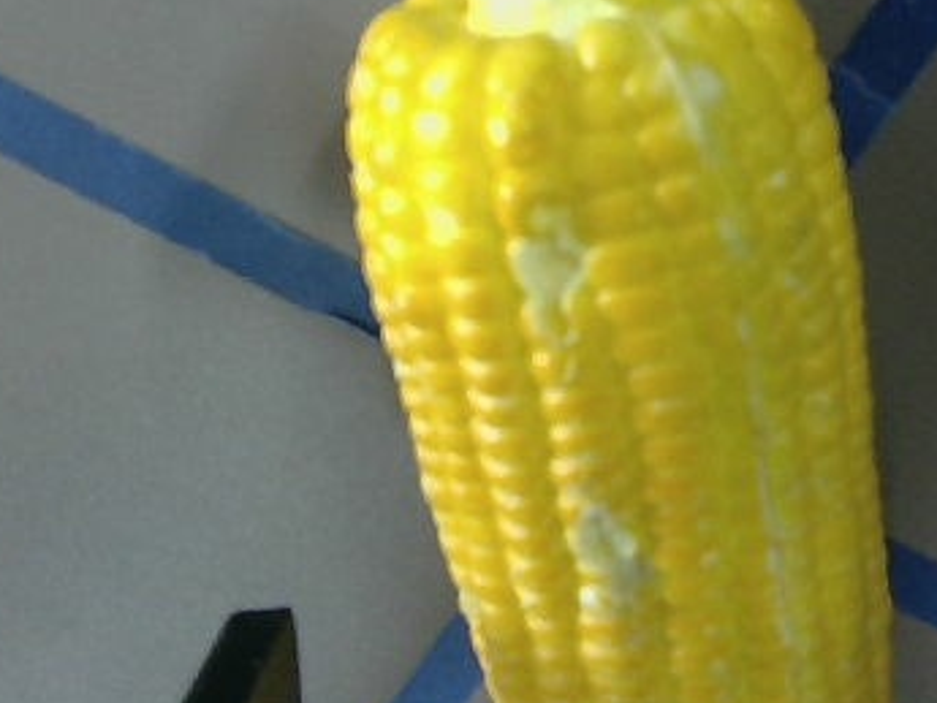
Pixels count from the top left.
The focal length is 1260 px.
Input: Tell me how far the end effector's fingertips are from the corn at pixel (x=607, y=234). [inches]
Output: About 2.8 in.
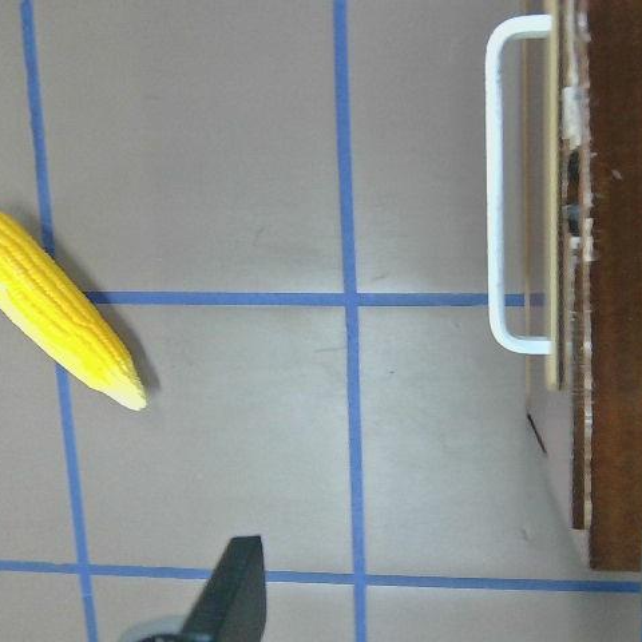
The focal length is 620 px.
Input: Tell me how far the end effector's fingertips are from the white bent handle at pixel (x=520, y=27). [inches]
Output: About 9.8 in.
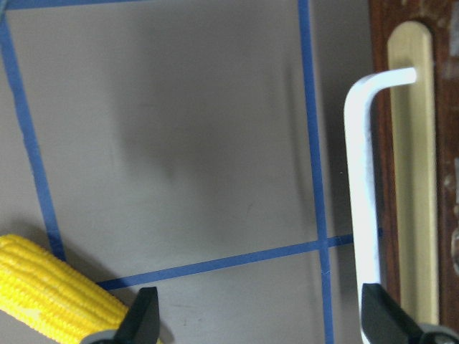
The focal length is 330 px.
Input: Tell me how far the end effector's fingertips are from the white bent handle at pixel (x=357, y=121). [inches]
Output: About 3.8 in.
